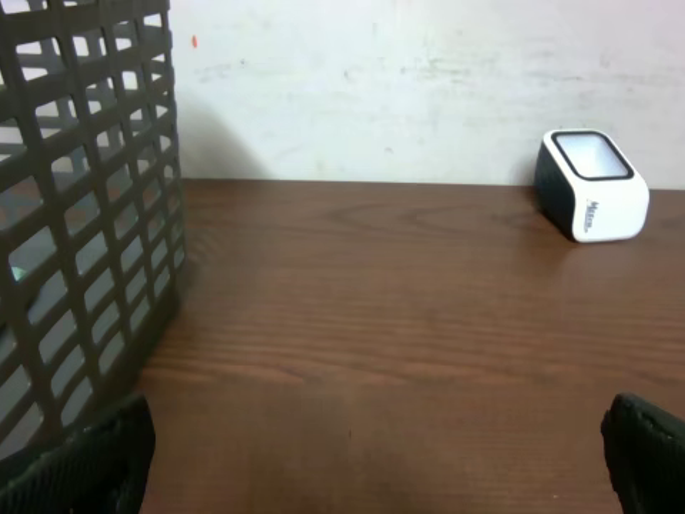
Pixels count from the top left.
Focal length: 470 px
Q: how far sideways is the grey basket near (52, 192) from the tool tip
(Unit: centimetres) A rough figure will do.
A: 14 centimetres left
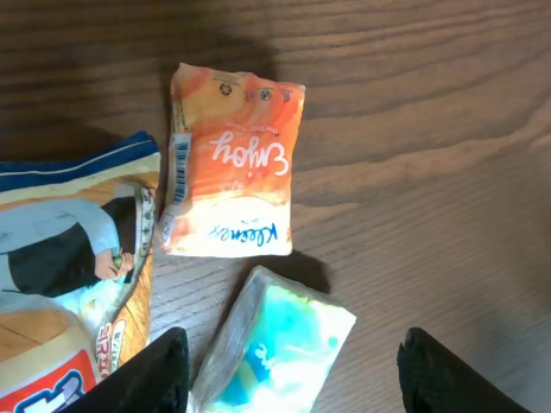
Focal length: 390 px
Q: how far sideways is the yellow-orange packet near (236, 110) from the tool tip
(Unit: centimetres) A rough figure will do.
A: 2 centimetres left
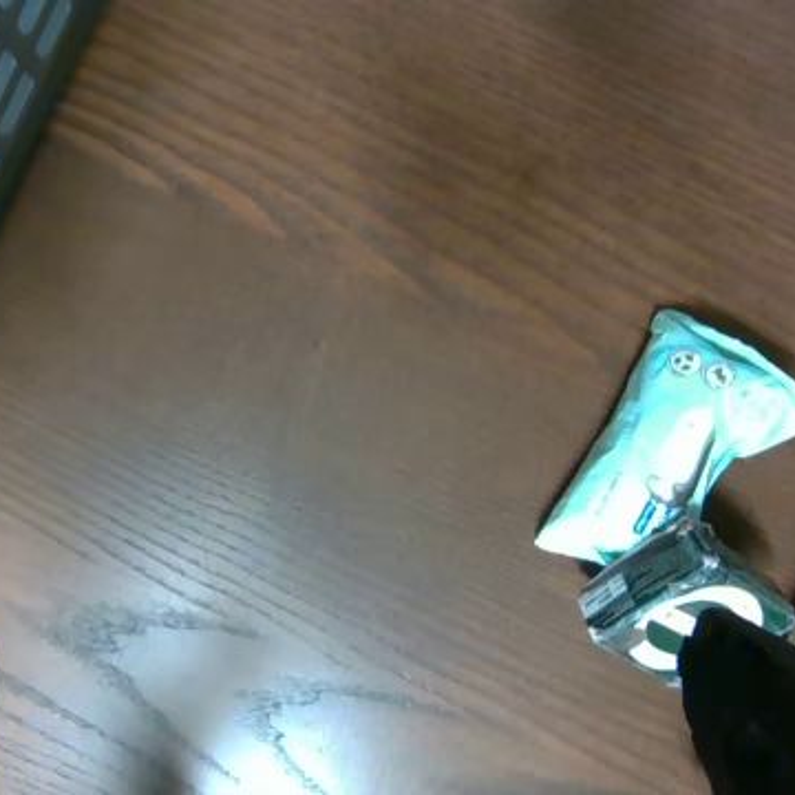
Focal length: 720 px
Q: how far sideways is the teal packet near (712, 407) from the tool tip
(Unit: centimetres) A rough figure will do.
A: 17 centimetres right
